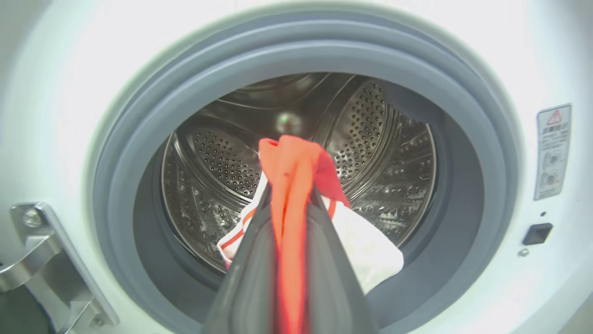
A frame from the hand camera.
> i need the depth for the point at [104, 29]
11.8 cm
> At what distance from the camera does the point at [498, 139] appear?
15.1 cm
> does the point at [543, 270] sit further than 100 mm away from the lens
yes
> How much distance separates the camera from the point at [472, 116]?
14.2 cm
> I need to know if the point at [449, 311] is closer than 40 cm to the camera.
yes
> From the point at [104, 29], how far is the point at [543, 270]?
40.3 cm
